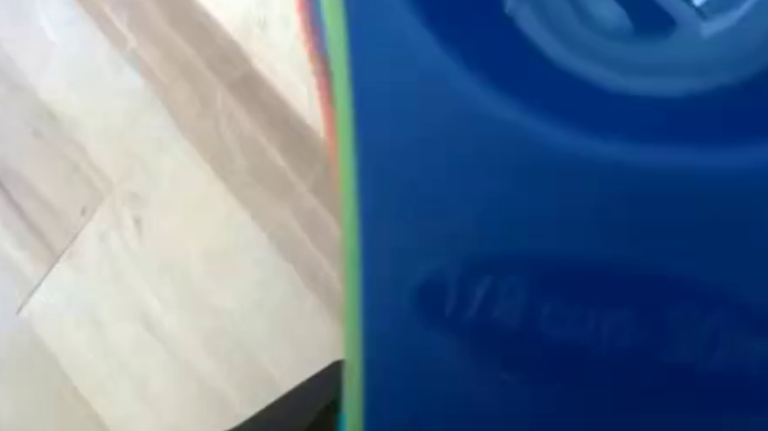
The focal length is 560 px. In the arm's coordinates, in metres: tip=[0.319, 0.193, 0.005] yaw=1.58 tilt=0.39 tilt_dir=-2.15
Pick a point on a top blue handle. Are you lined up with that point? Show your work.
Top blue handle: at (592, 333)
Where the gripper would land: (474, 381)
Error right in the picture ≈ 0.023 m
Error up in the picture ≈ 0.023 m
Picture right, in the arm's axes = (cos(yaw), sin(yaw)) = (cos(1.58), sin(1.58)) = (-0.009, 1.000)
Picture up, in the arm's axes = (-sin(yaw), cos(yaw)) = (-1.000, -0.009)
Move = error right × picture right + error up × picture up = 0.023 × (-0.009, 1.000) + 0.023 × (-1.000, -0.009) = (-0.023, 0.023) m
Target = tip + move = (0.319, 0.193) + (-0.023, 0.023) = (0.296, 0.216) m
Distance to move = √((-0.023)² + 0.023²) = 0.033 m
Lined up (within 0.02 m)? 0.033 ≥ 0.02, so no
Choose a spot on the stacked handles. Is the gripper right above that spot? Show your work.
Stacked handles: at (382, 402)
Where the gripper would land: (474, 381)
Error right in the picture ≈ 0.004 m
Error up in the picture ≈ 0.015 m (measured in the arm's xy plane; from this camera angle, the point appears below the landing spot)
Picture right, in the arm's axes = (cos(yaw), sin(yaw)) = (cos(1.58), sin(1.58)) = (-0.009, 1.000)
Picture up, in the arm's axes = (-sin(yaw), cos(yaw)) = (-1.000, -0.009)
Move = error right × picture right + error up × picture up = 0.004 × (-0.009, 1.000) + 0.015 × (-1.000, -0.009) = (-0.015, 0.004) m
Target = tip + move = (0.319, 0.193) + (-0.015, 0.004) = (0.304, 0.197) m
Distance to move = √((-0.015)² + 0.004²) = 0.016 m
Lined up (within 0.02 m)? 0.016 < 0.02, so yes
